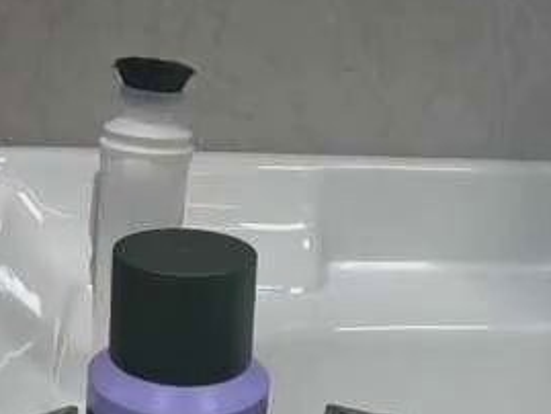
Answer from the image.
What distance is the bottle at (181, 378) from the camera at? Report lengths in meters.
Somewhere near 0.17m.

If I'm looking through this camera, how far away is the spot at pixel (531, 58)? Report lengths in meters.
About 0.56m from the camera.

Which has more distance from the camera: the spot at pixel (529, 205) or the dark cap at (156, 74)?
The more distant is the spot at pixel (529, 205).

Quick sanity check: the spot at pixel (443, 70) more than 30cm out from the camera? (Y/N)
Y.

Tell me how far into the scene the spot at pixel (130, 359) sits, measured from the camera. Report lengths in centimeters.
About 18cm from the camera.

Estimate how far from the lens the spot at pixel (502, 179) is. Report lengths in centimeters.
55cm, roughly.

